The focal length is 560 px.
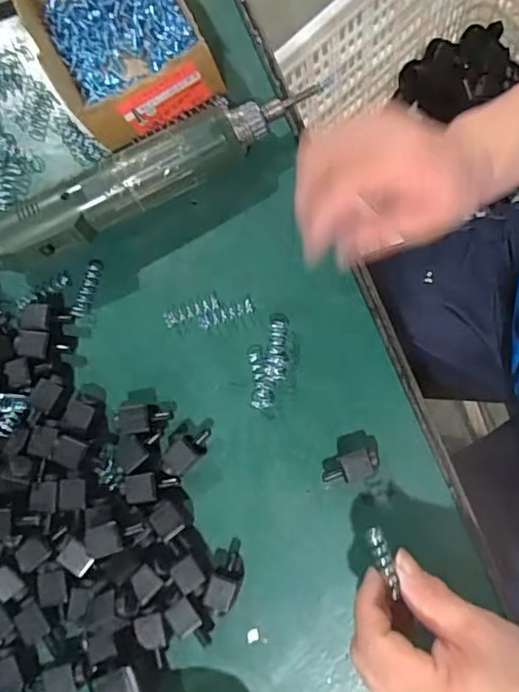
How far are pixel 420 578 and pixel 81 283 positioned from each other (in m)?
0.306

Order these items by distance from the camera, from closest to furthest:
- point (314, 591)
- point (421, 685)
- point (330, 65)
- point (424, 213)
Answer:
point (421, 685)
point (424, 213)
point (314, 591)
point (330, 65)

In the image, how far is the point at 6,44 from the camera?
0.472 metres

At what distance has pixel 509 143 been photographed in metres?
0.327

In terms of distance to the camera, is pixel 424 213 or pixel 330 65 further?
pixel 330 65

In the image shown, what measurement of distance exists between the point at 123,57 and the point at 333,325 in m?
0.269

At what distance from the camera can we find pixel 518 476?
1.556ft

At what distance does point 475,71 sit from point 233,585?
3.811 ft

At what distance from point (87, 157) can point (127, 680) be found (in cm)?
35.9

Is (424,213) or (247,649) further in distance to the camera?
(247,649)

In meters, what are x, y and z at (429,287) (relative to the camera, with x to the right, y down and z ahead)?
(0.151, -0.052, 0.478)

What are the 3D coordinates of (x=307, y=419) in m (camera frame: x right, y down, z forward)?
(0.034, 0.050, 0.384)

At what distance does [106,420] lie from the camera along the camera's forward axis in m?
0.413

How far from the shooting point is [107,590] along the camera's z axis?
1.207 feet

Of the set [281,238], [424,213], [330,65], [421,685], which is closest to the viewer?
[421,685]

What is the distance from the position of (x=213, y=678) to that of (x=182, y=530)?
98 mm

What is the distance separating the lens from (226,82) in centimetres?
43.0

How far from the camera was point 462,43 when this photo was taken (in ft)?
3.841

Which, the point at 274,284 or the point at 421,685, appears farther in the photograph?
the point at 274,284

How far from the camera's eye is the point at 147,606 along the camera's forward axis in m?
0.371

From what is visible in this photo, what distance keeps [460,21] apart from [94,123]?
1090mm

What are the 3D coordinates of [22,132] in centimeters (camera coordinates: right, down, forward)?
(-17.8, -16.4, 45.5)

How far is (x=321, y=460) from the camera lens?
37.9cm
